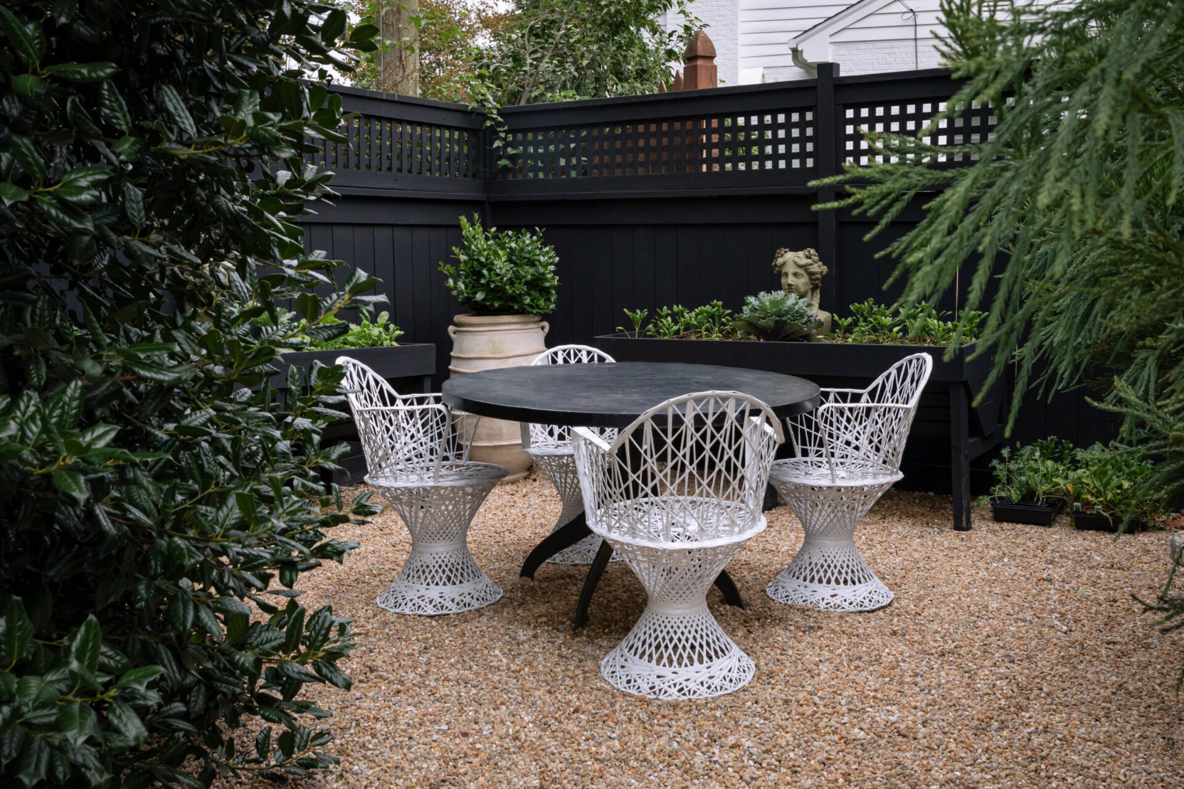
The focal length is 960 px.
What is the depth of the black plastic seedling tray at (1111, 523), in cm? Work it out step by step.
Edge pixels: (1072, 519), (1141, 525)
Physical size: about 30.9 cm
Apparent size = sqrt((1141 - 1072)^2 + (525 - 519)^2) = 69 px
Distance from the camera = focal length * physical size / apparent size = 960 * 30.9 / 69 = 429.9 cm
